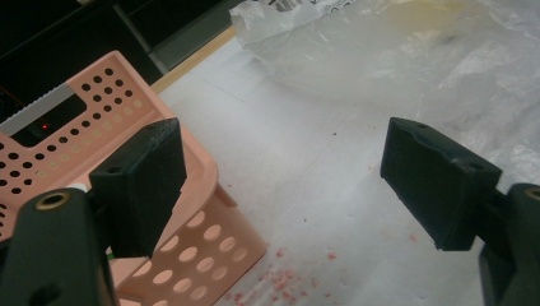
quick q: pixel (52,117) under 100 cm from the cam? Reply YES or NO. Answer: NO
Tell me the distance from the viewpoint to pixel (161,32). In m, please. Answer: ~1.519 m
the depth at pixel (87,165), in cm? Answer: ~33.3 cm
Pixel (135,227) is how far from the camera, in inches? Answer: ~3.0 in
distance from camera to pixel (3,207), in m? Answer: ~0.305 m
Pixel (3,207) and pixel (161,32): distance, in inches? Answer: ~57.1 in
